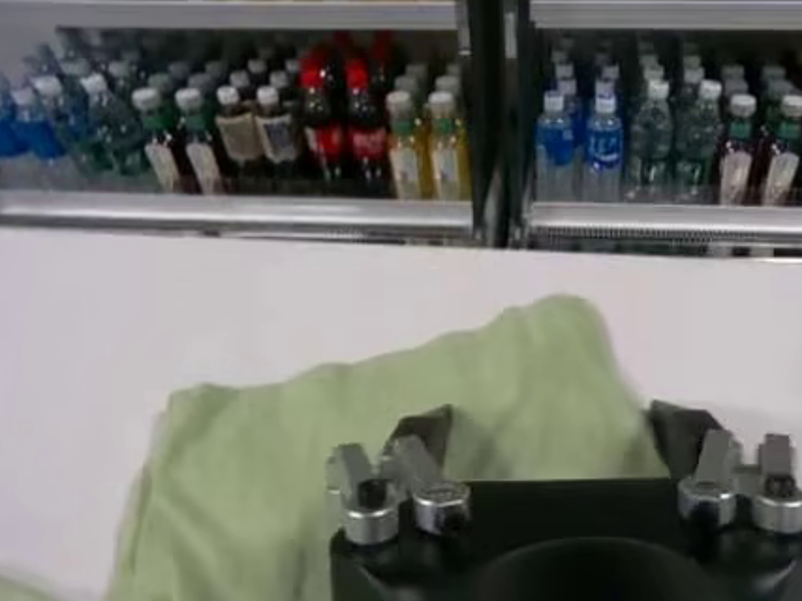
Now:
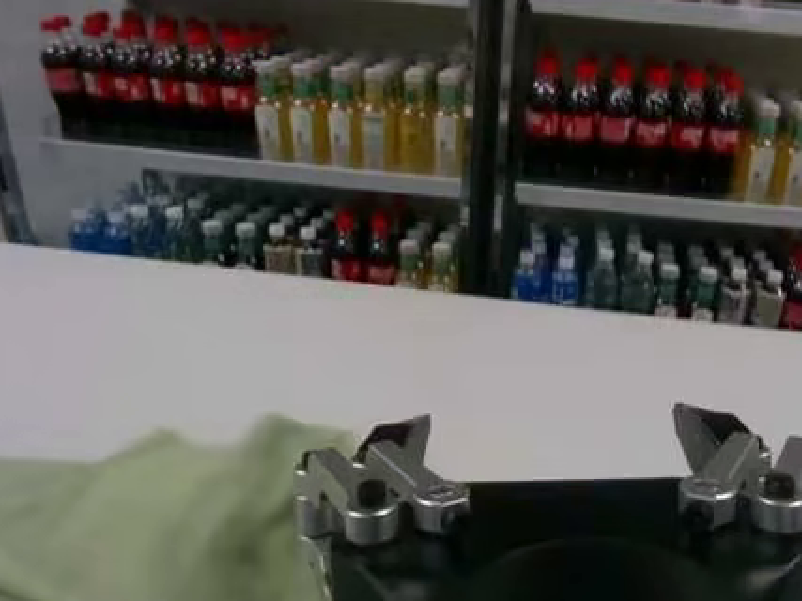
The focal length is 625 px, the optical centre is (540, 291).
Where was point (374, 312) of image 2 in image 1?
[308, 321]
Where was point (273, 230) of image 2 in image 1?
[223, 95]
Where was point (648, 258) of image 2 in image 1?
[714, 90]
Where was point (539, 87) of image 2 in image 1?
out of view
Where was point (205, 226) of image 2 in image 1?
[138, 98]
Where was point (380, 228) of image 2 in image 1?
[359, 80]
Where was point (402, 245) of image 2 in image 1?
[391, 100]
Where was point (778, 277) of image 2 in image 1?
out of view
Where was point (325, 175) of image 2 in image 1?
[277, 13]
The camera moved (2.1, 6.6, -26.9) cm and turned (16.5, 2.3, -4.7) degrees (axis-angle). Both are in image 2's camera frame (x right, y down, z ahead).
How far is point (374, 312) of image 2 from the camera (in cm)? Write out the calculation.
Same point in image 1: (308, 321)
Lens distortion: small
Without the rotation = (308, 321) rotated by (-16.5, -2.3, 4.7) degrees = (256, 489)
Parallax in y = 489 - 312 = 177 px
Pixels from centre = 489 - 291 = 198 px
Depth = (focal length · move down - pixels from centre · move ahead) / parallax = (625 · 6.6 - 198 · (-26.9)) / 177 = (4125 - (-5326.2)) / 177 = 9451.2 / 177 = 53.4 cm
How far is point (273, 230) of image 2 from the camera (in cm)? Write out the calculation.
Same point in image 1: (223, 95)
Lens distortion: small
Without the rotation = (223, 95) rotated by (-16.5, -2.3, 4.7) degrees = (218, 254)
Parallax in x = 218 - 273 = -55 px
Pixels from centre = 218 - 540 = -322 px
Depth = (focal length · move right - pixels from centre · move ahead) / parallax = (625 · 2.1 - (-322) · (-26.9)) / (-55) = (1312.5 - 8661.8) / (-55) = -7349.3 / (-55) = 133.6 cm
